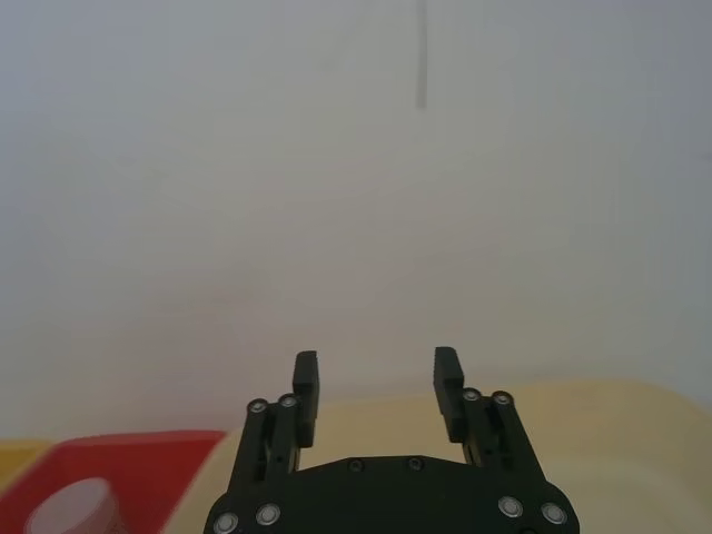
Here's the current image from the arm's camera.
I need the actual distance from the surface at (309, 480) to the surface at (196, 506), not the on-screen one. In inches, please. Roughly 9.9 in.
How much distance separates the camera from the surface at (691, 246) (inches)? Roughly 14.0 in.
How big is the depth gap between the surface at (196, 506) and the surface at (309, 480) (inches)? Roughly 7.8 in.
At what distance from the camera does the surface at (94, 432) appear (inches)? Roughly 19.6 in.
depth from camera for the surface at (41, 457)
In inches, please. Roughly 15.4 in.
